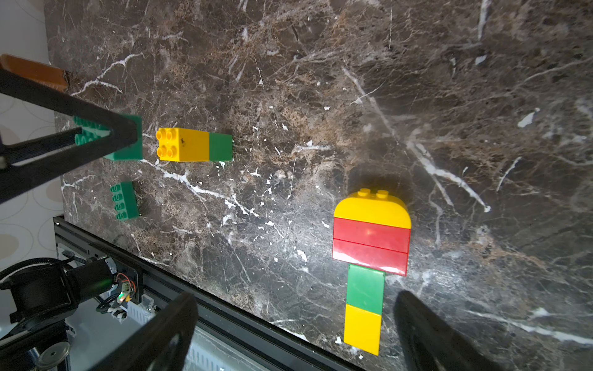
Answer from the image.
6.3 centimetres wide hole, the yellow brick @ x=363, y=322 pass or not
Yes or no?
yes
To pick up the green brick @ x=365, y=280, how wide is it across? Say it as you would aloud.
three centimetres
